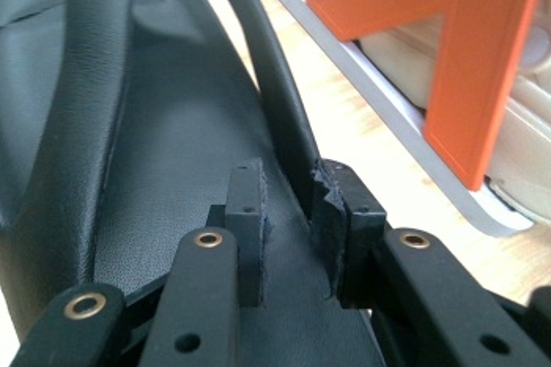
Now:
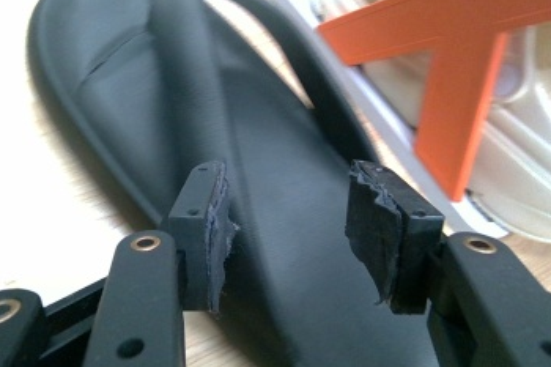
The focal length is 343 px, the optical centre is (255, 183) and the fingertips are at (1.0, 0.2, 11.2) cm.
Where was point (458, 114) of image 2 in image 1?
[478, 89]
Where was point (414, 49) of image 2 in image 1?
[421, 16]
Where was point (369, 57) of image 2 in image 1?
[367, 29]
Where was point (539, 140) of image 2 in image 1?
out of view
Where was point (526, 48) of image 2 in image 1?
out of view
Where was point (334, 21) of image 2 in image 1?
out of view
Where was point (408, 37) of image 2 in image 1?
[413, 1]
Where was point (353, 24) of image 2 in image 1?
out of view
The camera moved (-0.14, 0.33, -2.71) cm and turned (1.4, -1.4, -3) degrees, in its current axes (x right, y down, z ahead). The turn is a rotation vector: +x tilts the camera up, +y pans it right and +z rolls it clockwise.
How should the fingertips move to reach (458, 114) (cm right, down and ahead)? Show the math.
Match in image 1: (478, 89)
Lens distortion: small
With the camera's turn undone = (478, 89) rotated by (-1.4, 1.4, 3) degrees = (493, 109)
Shift in x = 493 − 458 = 35 px
Pixels from centre = 493 − 255 = 238 px
Depth = (focal length × move right − pixels from centre × move ahead) ÷ shift = (343 × (-0.14) − 238 × (-2.71)) ÷ 35 = (-48.02 − (-644.98)) ÷ 35 = 596.96 ÷ 35 = 17.1 cm
Right of the camera ≈ 10.3 cm
Down from the camera ≈ -3.5 cm
Offset = (right, down, depth) − fingertips = (10.3, -3.5, 17.1) − (1.0, 0.2, 11.2) = (9.3, -3.7, 5.9) cm
Would closing now pinch that exact spot? no
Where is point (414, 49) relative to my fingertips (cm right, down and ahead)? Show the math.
Match in image 1: (421, 16)
Lens distortion: small
With the camera's turn undone = (421, 16) rotated by (-1.4, 1.4, 3) degrees = (438, 33)
Shift in x = 438 − 414 = 24 px
Pixels from centre = 438 − 255 = 183 px
Depth = (focal length × move right − pixels from centre × move ahead) ÷ shift = (343 × (-0.14) − 183 × (-2.71)) ÷ 24 = (-48.02 − (-495.93)) ÷ 24 = 447.91 ÷ 24 = 18.7 cm
Right of the camera = (x − centre x) × depth ÷ focal length = (414 − 255) × 18.7 ÷ 343 = 8.7 cm
Down from the camera = (y − centre y) × depth ÷ focal length = (49 − 183) × 18.7 ÷ 343 = -7.3 cm
Offset = (right, down, depth) − fingertips = (8.7, -7.3, 18.7) − (1.0, 0.2, 11.2) = (7.7, -7.5, 7.5) cm
Would closing now pinch that exact spot? no
